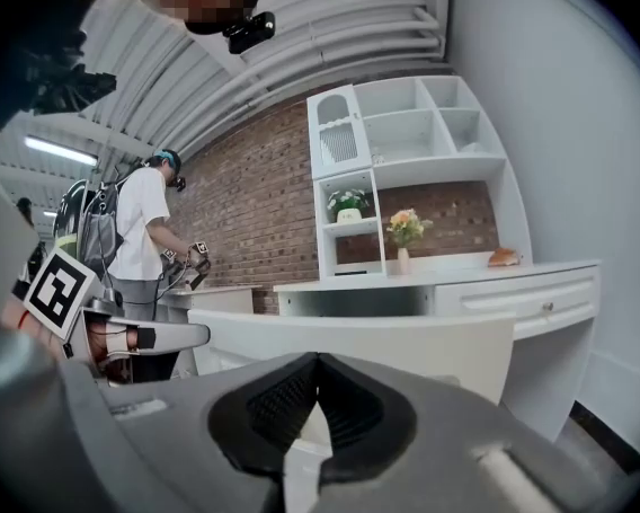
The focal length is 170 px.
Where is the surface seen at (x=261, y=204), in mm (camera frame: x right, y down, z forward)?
(-466, -422, 1316)

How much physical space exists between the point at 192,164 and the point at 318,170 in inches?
83.08

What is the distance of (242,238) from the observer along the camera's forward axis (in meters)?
1.35

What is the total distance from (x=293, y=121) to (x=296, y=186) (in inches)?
27.40

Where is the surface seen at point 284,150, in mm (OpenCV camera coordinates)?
(-292, -888, 1296)

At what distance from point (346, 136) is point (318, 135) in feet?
0.52

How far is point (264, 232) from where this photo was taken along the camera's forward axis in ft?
4.22

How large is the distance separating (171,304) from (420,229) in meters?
1.39

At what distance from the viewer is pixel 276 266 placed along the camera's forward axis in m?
1.22

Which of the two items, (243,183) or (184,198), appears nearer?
(243,183)

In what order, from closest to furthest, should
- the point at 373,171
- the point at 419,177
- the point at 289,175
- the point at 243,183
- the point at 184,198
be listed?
the point at 373,171, the point at 419,177, the point at 289,175, the point at 243,183, the point at 184,198

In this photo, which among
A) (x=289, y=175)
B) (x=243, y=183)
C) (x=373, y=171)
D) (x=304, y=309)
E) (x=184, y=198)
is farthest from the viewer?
(x=184, y=198)

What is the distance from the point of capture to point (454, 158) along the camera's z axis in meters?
0.61

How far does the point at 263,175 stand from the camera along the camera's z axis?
52.83 inches

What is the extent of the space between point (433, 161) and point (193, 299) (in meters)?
1.32

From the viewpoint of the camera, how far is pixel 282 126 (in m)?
1.34

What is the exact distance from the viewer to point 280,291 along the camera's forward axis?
44.3cm

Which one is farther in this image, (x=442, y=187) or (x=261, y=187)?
(x=261, y=187)

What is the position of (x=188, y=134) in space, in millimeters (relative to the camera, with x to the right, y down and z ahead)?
(-1528, -1459, 1482)

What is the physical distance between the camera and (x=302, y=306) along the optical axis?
42.0 cm

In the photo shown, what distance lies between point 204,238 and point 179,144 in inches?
52.59

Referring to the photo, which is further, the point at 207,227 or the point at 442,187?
the point at 207,227

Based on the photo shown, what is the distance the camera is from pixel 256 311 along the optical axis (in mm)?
1253
